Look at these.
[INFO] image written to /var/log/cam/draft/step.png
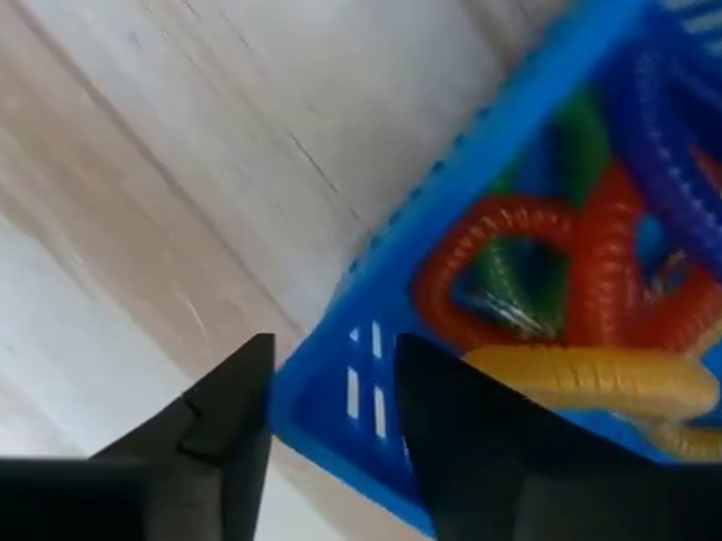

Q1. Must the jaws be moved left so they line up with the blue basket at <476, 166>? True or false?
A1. False

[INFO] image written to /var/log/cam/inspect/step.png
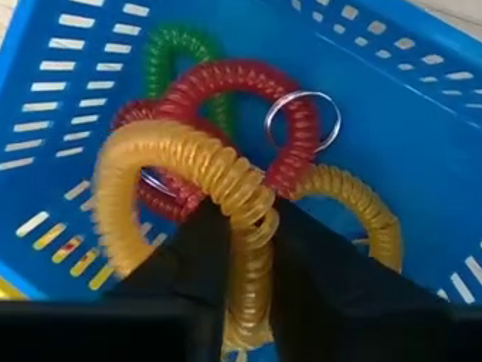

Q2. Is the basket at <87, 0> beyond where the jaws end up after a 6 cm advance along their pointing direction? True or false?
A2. False

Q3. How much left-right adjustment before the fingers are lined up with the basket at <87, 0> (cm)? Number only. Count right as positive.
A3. -4.1

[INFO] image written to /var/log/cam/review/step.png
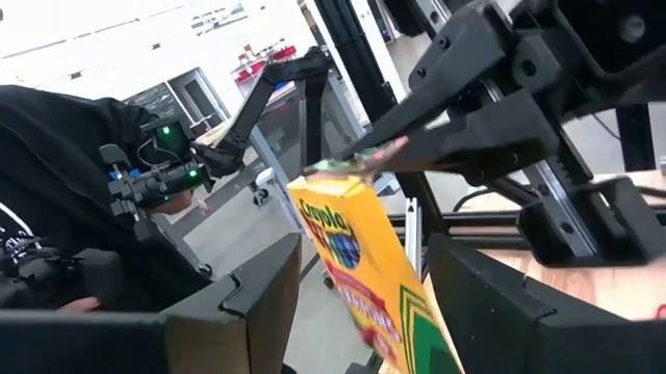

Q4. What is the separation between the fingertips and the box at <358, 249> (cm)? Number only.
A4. 0.3

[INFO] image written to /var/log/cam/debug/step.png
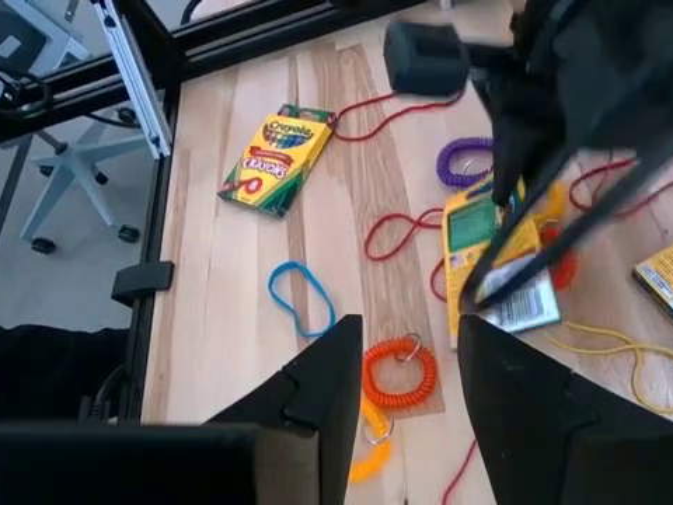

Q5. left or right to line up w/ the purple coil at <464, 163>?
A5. right

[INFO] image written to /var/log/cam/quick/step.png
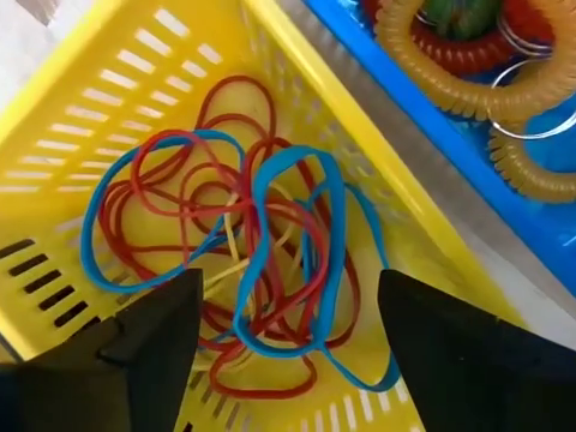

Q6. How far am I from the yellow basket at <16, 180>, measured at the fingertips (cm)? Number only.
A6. 8.8

